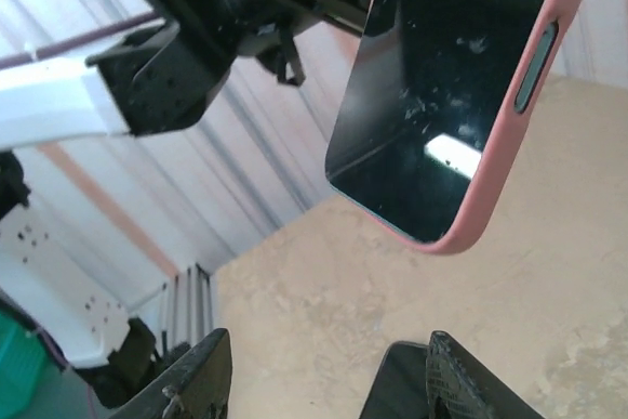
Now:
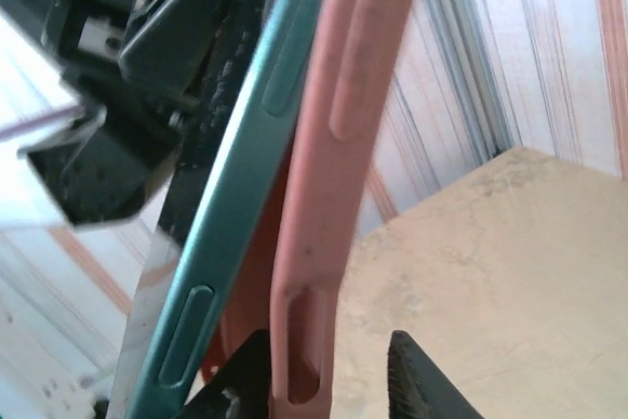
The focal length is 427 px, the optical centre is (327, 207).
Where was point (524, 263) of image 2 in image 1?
[536, 178]
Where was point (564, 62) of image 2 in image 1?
out of view
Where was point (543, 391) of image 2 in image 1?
[554, 289]
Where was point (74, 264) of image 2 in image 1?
[93, 206]
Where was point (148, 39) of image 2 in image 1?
moved
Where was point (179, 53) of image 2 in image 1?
moved
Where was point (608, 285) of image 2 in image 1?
[619, 190]
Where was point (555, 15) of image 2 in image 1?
out of view
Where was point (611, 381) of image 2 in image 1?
[620, 275]
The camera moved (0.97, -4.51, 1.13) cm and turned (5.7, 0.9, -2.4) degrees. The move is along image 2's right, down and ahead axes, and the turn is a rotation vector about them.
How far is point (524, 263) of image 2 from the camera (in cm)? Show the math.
In image 1: (536, 178)
Lens distortion: small
Without the rotation = (536, 178) rotated by (-5.7, -0.9, 2.4) degrees = (528, 229)
Parallax in y = 229 - 263 = -34 px
Pixels from centre = 229 - 207 = 22 px
Depth = (focal length * move down - pixels from centre * move ahead) / parallax = (427 * (-4.51) - 22 * 1.13) / (-34) = (-1925.77 - 24.86) / (-34) = -1950.63 / (-34) = 57.4 cm
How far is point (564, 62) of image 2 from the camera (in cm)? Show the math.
In image 1: out of view, so can't triangulate
Depth ~ 59.8 cm
